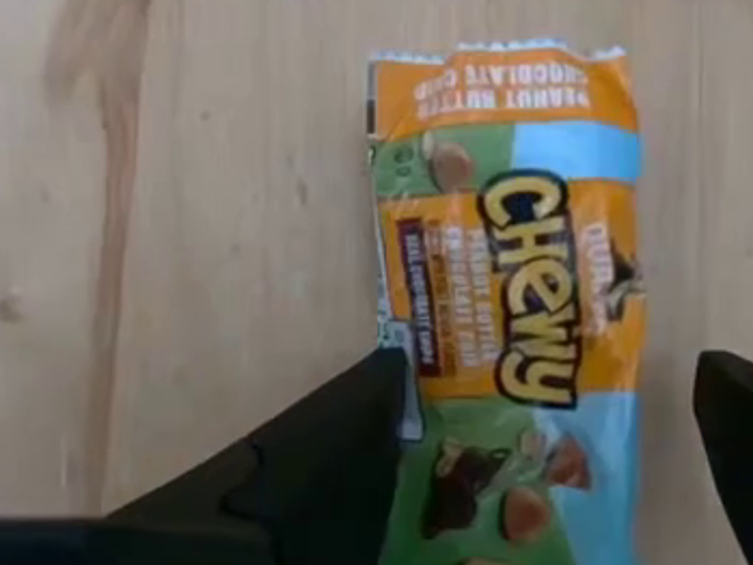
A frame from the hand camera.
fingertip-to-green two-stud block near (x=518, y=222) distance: not in the image
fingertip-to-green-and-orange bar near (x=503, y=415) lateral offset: 8 millimetres left
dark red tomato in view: 0
